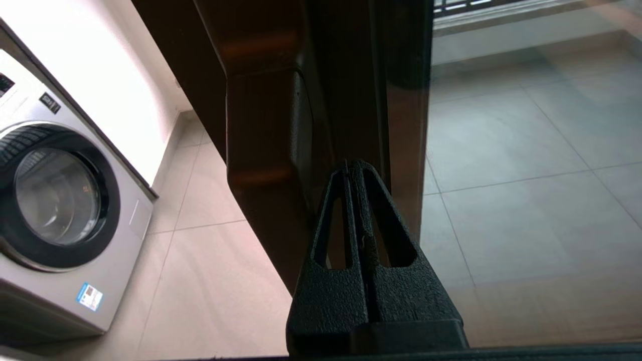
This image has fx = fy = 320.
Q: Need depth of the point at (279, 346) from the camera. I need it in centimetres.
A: about 105.0 centimetres
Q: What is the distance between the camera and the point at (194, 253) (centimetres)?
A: about 137.8 centimetres
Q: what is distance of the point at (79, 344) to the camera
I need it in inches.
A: about 47.4 inches
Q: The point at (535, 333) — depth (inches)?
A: about 38.5 inches
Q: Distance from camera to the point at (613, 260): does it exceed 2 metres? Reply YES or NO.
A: NO
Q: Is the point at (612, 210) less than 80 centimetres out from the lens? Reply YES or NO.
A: NO
